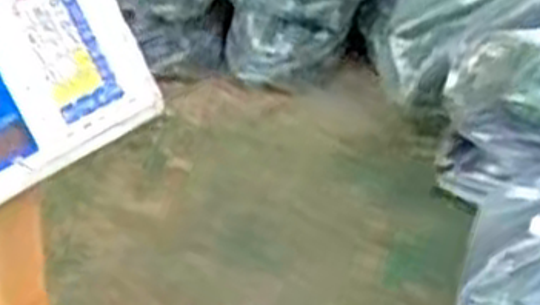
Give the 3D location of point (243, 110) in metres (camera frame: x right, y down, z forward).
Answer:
(-0.033, -0.053, 1.432)

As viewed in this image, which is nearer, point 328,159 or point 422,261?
point 422,261

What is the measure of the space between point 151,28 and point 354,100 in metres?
0.269

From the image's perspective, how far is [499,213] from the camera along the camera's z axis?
3.496ft

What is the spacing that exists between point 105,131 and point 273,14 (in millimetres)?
576

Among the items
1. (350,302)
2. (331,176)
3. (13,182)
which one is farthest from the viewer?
(331,176)

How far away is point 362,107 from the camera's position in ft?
4.664

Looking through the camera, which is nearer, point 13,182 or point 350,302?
point 13,182

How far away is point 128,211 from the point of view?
1242 millimetres

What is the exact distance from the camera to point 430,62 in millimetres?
1260

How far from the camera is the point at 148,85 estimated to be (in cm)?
87.7

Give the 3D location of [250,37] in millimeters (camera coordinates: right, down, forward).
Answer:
(-25, -143, 1415)

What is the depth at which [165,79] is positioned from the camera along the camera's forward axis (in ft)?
4.771

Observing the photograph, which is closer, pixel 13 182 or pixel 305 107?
pixel 13 182

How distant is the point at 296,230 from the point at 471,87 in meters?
0.249

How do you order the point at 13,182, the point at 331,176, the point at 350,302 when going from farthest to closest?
the point at 331,176 → the point at 350,302 → the point at 13,182

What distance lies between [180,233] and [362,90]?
33.4 centimetres

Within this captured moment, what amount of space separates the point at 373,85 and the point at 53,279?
19.44 inches

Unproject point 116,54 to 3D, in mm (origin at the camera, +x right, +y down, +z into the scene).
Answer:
(-118, -75, 860)

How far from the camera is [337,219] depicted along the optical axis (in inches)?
50.27

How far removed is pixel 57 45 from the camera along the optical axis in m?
0.833

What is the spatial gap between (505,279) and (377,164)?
1.207ft

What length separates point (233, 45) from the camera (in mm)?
1424
